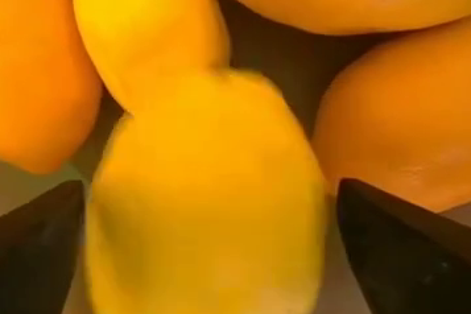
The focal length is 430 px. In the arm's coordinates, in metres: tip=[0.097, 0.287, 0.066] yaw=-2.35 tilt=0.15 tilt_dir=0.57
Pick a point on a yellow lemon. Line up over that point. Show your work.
Yellow lemon: pixel (203, 215)
Going straight down, the gripper lands at: (217, 199)
Offset right in the image ≈ -0.003 m
Offset up in the image ≈ 0.001 m
Image right, in the arm's axes = (cos(yaw), sin(yaw)) = (cos(-2.35), sin(-2.35)) = (-0.703, -0.711)
Image up, in the arm's axes = (-sin(yaw), cos(yaw)) = (0.711, -0.703)
Move = offset right * image right + offset up * image up = -0.003 * (-0.703, -0.711) + 0.001 * (0.711, -0.703) = (0.003, 0.001) m
Target = tip + move = (0.097, 0.287) + (0.003, 0.001) = (0.100, 0.288) m
Length of the move = sqrt(0.003^2 + 0.001^2) = 0.003 m
Lined up to begin with (within 0.02 m)? 0.003 < 0.02, so yes
